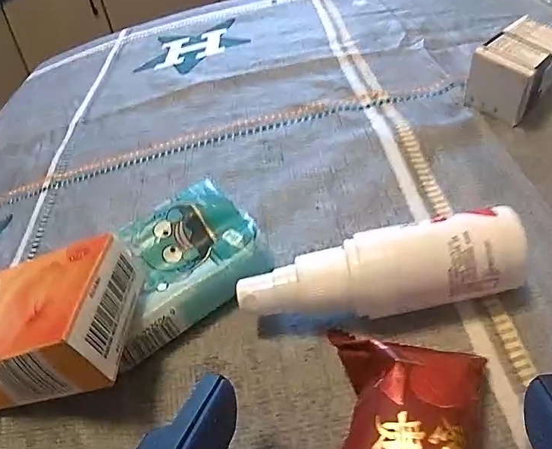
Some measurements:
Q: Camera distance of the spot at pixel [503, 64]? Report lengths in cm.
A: 20.7
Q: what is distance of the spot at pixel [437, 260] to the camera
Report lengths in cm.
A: 13.9
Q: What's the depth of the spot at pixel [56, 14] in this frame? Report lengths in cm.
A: 131.9
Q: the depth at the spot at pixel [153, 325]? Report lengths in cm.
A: 16.0
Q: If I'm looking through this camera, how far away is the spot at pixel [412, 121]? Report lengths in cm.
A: 24.0
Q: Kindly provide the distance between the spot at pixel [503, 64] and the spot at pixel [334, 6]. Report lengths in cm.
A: 23.6
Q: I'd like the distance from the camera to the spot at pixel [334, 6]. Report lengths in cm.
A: 39.9
